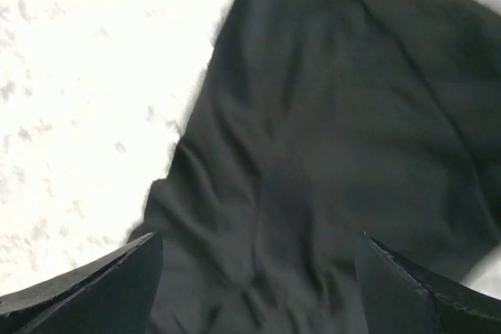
1. How far are the fingers' ends from the fabric at pixel x=381, y=110?
1: 7 inches
2: 10 inches
3: 5 inches
3
